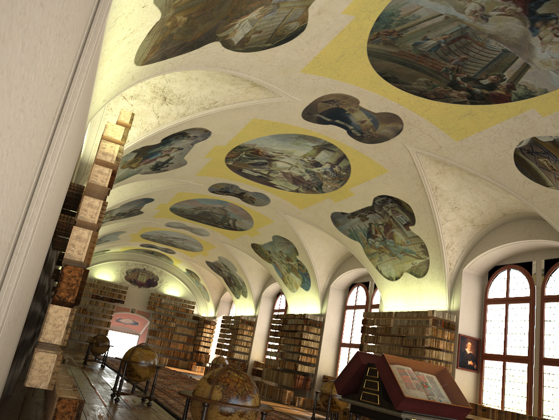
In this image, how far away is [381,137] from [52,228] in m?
8.63

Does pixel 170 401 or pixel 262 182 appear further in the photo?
pixel 262 182

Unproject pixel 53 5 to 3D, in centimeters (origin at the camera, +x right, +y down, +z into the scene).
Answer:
(-97, -92, 209)

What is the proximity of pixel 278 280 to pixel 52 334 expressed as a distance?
1888cm

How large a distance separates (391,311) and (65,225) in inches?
447

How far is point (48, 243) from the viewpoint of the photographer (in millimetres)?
6081

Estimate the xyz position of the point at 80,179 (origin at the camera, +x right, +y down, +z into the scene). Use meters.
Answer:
(-4.49, -0.92, 10.93)

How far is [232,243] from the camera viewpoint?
25660mm

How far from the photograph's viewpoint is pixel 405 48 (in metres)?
8.96

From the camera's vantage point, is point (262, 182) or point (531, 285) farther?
point (262, 182)

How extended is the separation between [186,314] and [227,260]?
10.2 meters

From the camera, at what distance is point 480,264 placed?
14.8 meters

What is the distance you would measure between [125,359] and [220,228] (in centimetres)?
1258

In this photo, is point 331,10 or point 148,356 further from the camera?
point 148,356

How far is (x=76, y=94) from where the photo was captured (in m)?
3.57

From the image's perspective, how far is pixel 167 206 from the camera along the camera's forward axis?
21384mm

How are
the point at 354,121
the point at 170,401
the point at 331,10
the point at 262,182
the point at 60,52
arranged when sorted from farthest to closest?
the point at 262,182, the point at 170,401, the point at 354,121, the point at 331,10, the point at 60,52

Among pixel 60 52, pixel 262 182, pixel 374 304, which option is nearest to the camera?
pixel 60 52

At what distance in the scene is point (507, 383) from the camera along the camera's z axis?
43.9ft

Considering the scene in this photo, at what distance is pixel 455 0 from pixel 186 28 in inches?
167

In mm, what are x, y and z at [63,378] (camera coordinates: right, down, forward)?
(-4058, 2983, 9097)

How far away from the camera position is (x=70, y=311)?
6551 mm

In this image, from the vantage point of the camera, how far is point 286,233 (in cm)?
2096
